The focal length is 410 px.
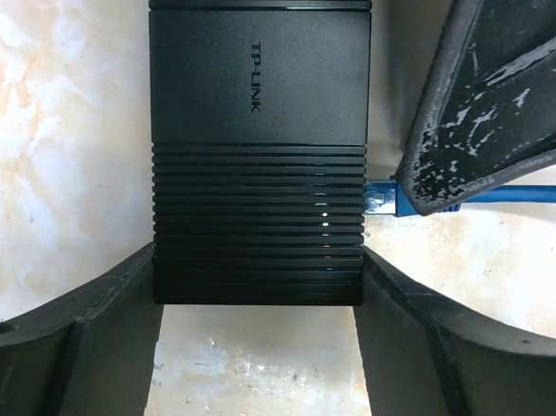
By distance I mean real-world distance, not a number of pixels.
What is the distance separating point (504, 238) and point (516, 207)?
13 millimetres

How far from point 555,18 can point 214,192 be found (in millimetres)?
90

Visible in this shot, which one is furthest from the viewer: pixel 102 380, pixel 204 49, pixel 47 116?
pixel 47 116

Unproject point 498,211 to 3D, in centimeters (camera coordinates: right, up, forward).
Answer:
(8.2, -0.1, 15.6)

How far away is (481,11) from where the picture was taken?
0.086m

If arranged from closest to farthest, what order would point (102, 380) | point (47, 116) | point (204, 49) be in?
point (102, 380)
point (204, 49)
point (47, 116)

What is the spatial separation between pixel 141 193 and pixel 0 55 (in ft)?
0.230

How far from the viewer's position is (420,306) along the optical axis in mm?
92

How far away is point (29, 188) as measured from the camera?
0.145 m

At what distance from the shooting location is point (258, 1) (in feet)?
0.376

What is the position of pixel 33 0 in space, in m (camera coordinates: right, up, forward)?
(-0.086, 0.073, 0.136)

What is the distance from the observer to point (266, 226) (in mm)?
123

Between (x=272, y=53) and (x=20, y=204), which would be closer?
(x=272, y=53)

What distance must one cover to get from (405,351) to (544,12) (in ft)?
0.251

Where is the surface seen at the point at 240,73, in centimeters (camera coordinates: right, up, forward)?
(-1.1, 3.9, 11.7)

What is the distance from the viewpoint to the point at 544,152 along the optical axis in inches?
3.67

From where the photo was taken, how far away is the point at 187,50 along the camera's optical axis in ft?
0.379

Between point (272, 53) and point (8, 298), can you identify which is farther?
point (8, 298)

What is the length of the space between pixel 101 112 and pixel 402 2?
114mm

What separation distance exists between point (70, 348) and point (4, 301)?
10.8cm

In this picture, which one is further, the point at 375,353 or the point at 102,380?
the point at 375,353

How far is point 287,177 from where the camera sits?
0.122 metres

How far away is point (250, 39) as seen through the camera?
11.6 centimetres
